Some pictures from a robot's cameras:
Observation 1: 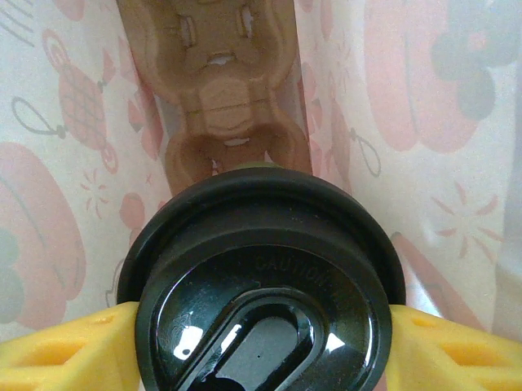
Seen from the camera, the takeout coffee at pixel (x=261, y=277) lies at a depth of 79 mm.
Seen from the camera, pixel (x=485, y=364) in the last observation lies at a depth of 69 mm.
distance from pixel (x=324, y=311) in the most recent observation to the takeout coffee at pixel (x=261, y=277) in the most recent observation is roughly 19 mm
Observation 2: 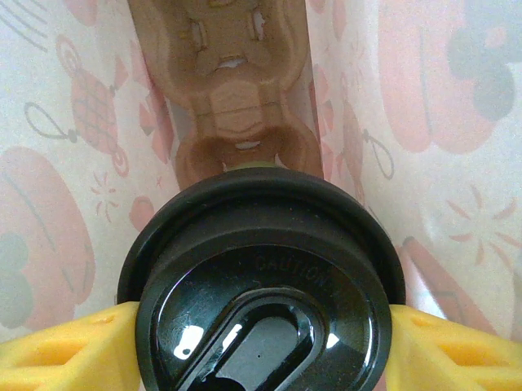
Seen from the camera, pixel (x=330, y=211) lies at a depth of 88 mm.
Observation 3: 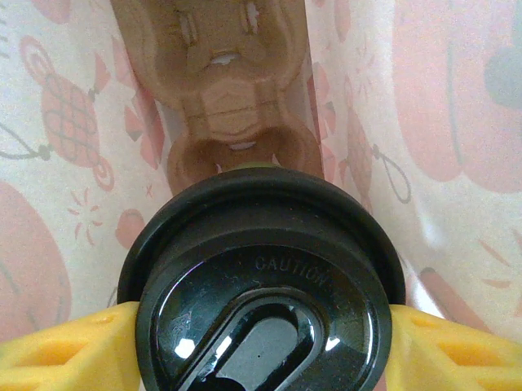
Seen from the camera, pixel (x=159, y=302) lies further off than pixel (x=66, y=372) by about 20 mm.
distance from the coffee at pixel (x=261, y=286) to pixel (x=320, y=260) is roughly 16 mm
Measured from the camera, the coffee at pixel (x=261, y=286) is 78 mm away.
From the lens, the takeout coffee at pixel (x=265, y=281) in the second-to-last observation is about 79 mm away.
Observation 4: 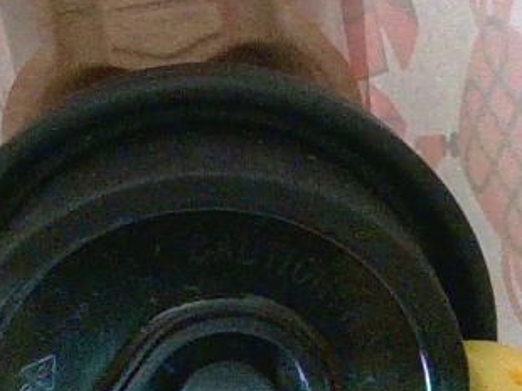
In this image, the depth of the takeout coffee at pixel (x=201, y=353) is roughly 79 mm.
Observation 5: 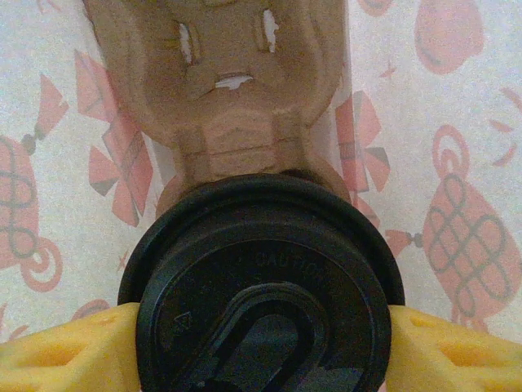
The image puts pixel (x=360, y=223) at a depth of 89 mm.
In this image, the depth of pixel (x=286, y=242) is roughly 75 mm.
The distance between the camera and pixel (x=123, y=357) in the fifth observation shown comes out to 77 mm.
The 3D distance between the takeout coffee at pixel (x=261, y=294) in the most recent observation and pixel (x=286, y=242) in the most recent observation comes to 13 mm.
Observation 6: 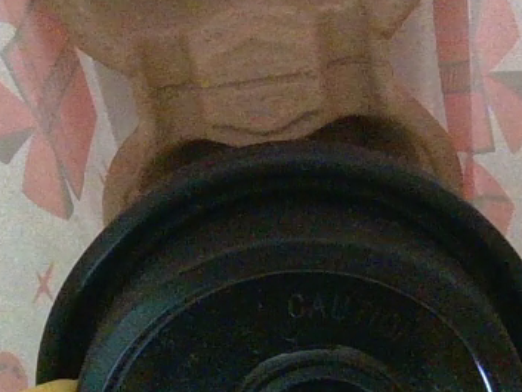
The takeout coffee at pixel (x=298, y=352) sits 77 mm from the camera.
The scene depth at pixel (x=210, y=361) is 80 mm.
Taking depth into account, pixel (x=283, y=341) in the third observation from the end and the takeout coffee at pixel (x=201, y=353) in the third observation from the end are 10 mm apart.
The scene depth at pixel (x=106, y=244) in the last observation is 94 mm.
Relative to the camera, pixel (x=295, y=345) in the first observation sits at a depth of 82 mm.
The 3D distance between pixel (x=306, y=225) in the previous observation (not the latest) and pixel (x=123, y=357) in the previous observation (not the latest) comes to 55 mm.
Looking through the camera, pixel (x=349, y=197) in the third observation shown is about 88 mm away.
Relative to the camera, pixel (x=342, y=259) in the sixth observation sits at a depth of 76 mm.
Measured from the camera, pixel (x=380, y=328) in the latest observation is 78 mm away.
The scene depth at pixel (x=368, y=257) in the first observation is 92 mm.
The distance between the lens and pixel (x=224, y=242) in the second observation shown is 74 mm.
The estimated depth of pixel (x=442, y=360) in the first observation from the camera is 62 mm.
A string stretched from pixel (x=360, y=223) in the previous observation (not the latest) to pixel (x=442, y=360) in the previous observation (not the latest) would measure 37 mm.
